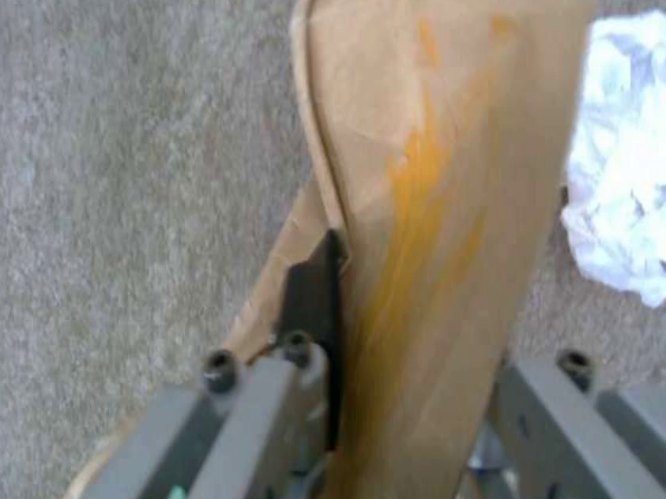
### closest to cam between point (272, 410) and the crumpled white tissue at pixel (644, 167)?
Point (272, 410)

### Work out whether point (232, 303) or point (57, 300) is the more distant one.
Point (57, 300)

### Estimate the camera's range to point (141, 380). Give it in centimeters. A rough figure will do.
24 centimeters

### What's the depth of point (564, 300) in this frame? Give it in centimeters. A rough figure will do.
17 centimeters

### Using depth, how far is the crumpled white tissue at pixel (644, 167) from point (272, 410)? Give it in centimeters. A rough figure will do.
15 centimeters

### Checking: how far is point (55, 402) from my camera right now? Give it in centimeters. A rough figure will do.
27 centimeters

